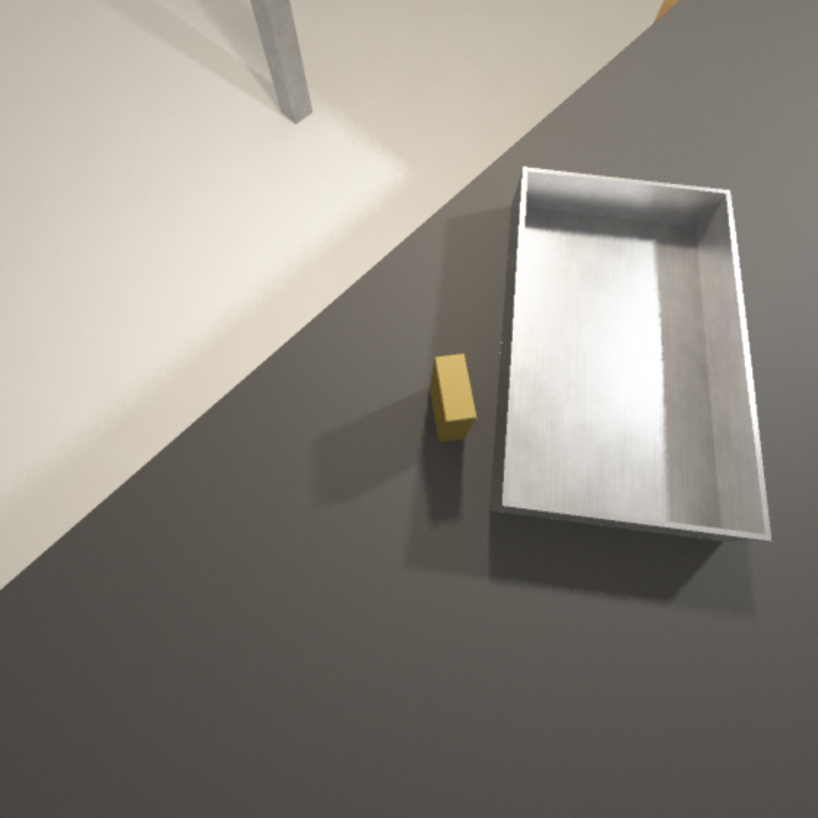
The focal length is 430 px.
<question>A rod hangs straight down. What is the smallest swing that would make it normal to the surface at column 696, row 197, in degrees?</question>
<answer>89</answer>
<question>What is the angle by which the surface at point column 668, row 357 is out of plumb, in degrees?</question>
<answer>90</answer>
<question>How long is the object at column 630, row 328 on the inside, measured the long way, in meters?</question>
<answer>0.31</answer>
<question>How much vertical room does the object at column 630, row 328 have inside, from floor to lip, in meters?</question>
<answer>0.04</answer>
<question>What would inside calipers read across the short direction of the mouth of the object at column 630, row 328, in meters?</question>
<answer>0.18</answer>
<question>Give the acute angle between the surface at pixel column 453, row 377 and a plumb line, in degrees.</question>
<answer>90</answer>
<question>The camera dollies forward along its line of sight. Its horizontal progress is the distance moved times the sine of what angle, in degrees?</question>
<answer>18</answer>
